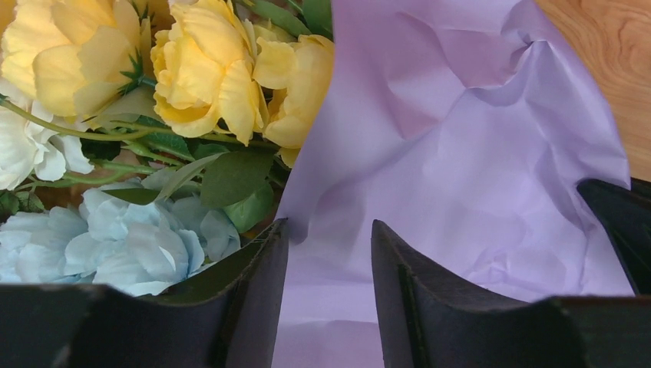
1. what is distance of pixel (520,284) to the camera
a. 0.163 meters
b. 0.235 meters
b
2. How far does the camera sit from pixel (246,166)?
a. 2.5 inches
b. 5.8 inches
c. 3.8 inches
b
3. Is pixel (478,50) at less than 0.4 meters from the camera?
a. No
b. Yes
b
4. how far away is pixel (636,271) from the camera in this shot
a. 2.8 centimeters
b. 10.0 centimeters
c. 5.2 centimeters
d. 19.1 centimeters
d
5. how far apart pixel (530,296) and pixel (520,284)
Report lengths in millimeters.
13 millimeters
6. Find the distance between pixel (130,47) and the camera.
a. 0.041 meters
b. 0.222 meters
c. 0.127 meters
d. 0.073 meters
c
